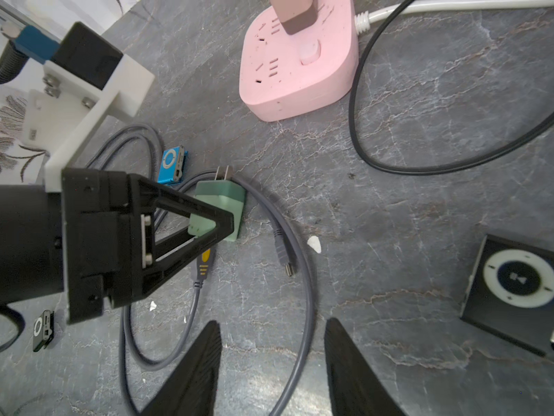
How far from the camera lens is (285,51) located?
185mm

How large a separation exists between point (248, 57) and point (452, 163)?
0.585 feet

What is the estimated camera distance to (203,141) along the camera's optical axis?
0.852 ft

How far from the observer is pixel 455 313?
0.409 ft

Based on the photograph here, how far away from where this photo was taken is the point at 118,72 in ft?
0.424

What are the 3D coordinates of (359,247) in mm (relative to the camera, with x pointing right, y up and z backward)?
(53, -23, -154)

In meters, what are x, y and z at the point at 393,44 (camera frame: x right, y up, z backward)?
(0.086, 0.114, -0.175)

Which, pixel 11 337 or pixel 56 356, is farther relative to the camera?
pixel 11 337

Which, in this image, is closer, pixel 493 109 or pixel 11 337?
pixel 493 109

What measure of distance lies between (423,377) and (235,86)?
0.272 metres

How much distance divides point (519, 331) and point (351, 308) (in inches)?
2.86

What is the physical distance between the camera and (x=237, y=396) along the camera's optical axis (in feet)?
0.558

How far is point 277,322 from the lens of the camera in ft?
0.553

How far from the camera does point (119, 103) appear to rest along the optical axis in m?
0.135

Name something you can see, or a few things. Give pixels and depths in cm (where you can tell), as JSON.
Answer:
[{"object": "black cable", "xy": [412, 172]}, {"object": "pinkish adapter", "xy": [293, 14], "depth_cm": 16.9}]

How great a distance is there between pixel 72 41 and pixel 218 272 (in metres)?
0.170

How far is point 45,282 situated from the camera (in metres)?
0.107

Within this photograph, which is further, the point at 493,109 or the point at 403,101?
the point at 403,101
